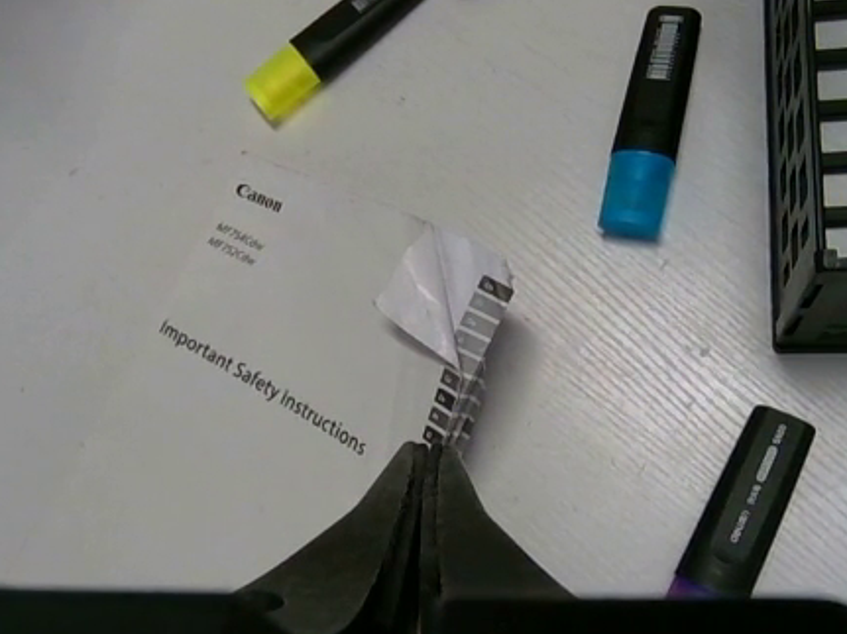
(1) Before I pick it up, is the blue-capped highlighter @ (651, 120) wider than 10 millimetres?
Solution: yes
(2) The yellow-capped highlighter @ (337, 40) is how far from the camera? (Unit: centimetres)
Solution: 37.4 centimetres
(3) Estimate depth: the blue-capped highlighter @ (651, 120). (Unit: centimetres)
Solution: 32.4 centimetres
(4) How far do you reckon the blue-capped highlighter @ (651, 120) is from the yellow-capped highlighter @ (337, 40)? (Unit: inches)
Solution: 6.3 inches
